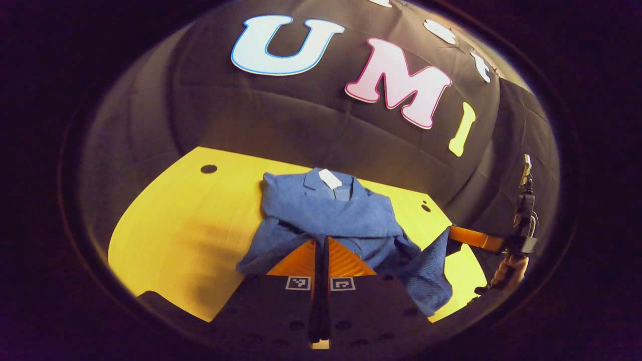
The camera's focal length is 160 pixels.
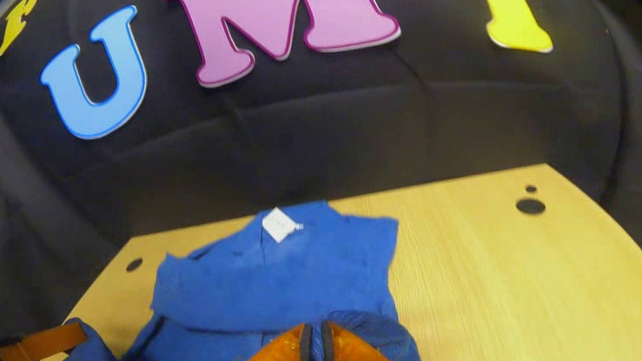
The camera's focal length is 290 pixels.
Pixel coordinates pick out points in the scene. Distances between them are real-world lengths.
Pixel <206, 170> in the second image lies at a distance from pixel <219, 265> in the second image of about 229 mm.
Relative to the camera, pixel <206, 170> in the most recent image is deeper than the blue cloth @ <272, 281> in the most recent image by 170 mm.
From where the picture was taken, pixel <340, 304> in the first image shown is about 55 mm away.
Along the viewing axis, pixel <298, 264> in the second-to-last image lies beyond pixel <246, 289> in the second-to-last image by 40 mm.
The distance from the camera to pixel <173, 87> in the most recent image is 444 mm.
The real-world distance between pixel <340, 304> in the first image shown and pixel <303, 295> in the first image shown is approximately 20 mm.
